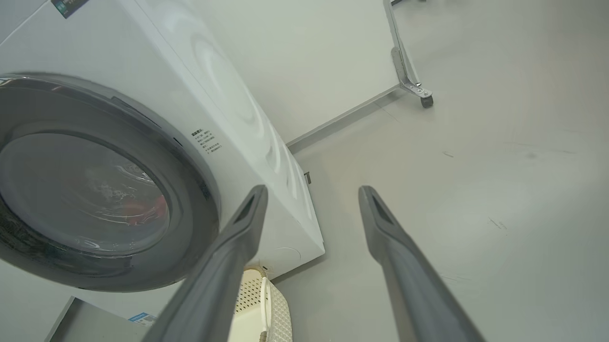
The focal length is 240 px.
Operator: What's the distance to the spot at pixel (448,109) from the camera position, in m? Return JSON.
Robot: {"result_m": 0.837}
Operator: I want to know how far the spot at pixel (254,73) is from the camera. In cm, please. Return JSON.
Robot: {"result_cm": 89.5}
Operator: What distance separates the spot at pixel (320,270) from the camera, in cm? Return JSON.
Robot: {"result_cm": 60.4}
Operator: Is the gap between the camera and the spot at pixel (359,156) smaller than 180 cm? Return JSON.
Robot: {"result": true}
